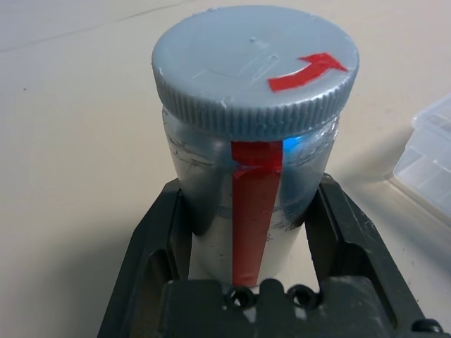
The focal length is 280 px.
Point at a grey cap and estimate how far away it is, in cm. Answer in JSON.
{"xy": [246, 73], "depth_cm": 6.4}
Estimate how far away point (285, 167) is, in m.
0.073
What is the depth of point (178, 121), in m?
0.070
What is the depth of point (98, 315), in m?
0.129
